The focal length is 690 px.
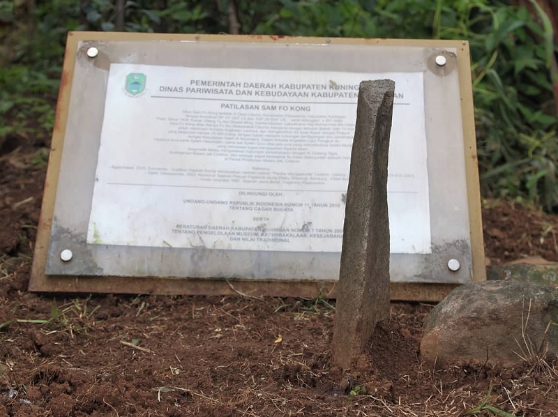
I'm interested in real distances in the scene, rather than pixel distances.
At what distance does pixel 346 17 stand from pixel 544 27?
1.23 metres

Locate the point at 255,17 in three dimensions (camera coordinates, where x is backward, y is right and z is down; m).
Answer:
(-4.40, -0.15, -1.21)

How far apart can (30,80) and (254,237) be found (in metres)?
2.65

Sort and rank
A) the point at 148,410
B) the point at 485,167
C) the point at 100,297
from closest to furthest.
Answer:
the point at 148,410
the point at 100,297
the point at 485,167

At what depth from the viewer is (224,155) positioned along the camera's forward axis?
119 inches

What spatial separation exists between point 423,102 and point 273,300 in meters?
1.12

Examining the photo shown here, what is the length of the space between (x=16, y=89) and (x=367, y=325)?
3544 mm

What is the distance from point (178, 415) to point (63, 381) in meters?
0.45

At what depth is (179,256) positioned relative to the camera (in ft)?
9.62

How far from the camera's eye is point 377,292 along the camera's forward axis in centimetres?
221

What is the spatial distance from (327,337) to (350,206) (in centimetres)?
62

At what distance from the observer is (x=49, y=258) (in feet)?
9.57

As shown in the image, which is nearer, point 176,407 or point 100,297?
point 176,407

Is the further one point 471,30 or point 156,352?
point 471,30

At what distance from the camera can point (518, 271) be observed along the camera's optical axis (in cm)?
306

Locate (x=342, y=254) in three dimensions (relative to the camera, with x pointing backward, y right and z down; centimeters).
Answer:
(-219, 20, 14)

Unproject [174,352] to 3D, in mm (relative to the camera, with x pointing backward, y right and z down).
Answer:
(-2496, -378, 519)

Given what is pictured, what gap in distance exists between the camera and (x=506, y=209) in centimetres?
391

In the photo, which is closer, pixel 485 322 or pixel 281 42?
pixel 485 322

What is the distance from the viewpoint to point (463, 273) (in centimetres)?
290

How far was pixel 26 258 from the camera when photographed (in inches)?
128

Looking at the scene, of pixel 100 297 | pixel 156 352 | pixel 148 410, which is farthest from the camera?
pixel 100 297

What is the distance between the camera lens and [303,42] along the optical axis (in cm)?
324
